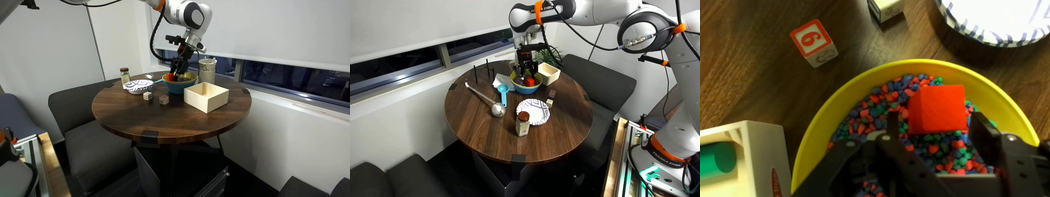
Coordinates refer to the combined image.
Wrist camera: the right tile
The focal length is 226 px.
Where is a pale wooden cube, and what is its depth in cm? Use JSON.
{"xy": [886, 4], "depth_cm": 22.4}
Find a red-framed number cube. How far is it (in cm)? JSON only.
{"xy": [815, 42], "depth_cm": 21.3}
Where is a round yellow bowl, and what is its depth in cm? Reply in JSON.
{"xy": [992, 95], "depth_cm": 17.3}
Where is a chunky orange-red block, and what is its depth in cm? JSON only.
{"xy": [940, 109], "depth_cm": 14.4}
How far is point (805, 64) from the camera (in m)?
0.24
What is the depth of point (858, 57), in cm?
24.4
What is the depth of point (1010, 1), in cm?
25.5
